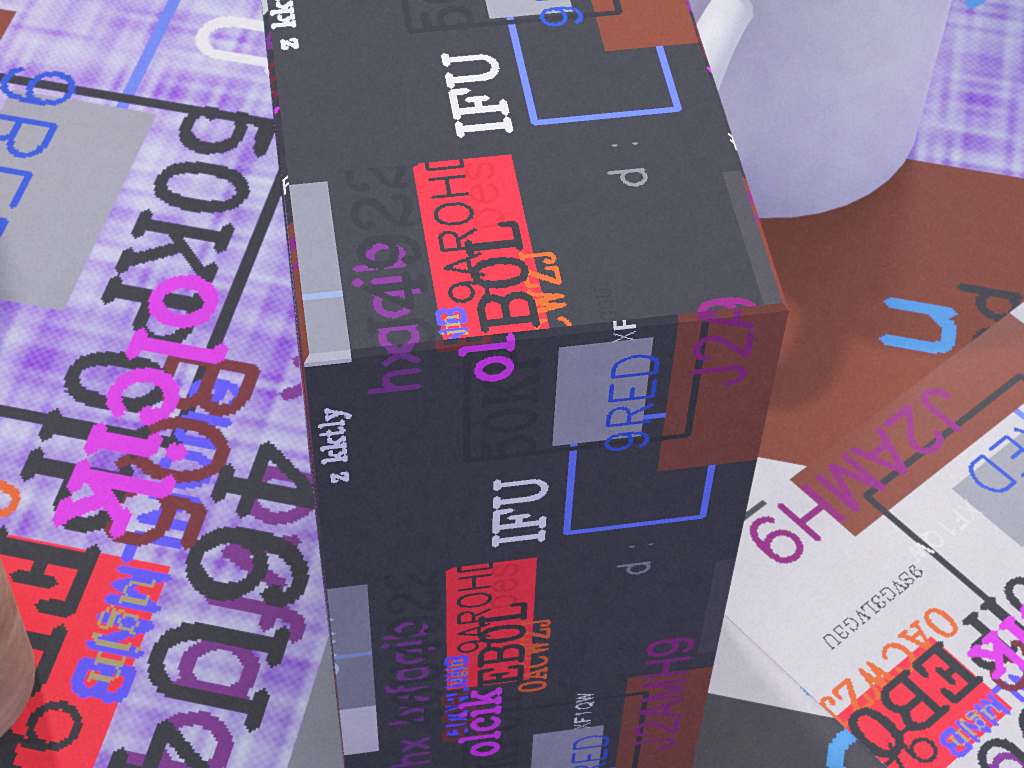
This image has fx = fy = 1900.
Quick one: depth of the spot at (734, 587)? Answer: 0.409 m
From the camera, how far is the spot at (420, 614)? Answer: 0.301 m
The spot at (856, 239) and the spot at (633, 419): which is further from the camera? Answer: the spot at (856, 239)
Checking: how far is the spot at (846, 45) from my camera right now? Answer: 0.433 m
